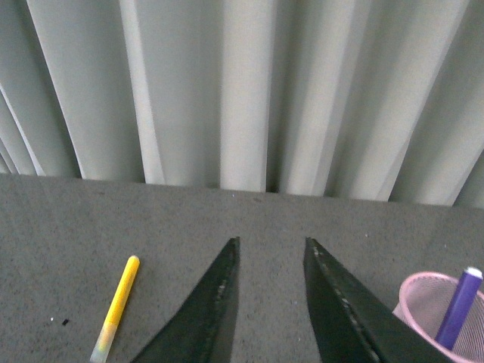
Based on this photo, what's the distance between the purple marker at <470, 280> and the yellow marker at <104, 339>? 14.2 inches
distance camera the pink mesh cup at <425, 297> 11.9 inches
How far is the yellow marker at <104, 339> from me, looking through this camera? 12.3 inches
